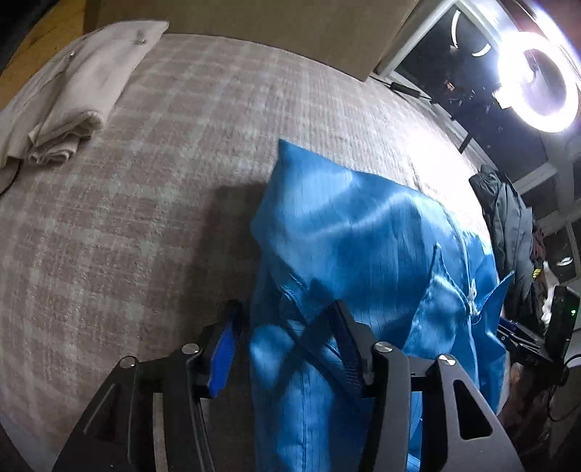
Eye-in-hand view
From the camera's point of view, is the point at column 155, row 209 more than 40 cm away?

Nope.

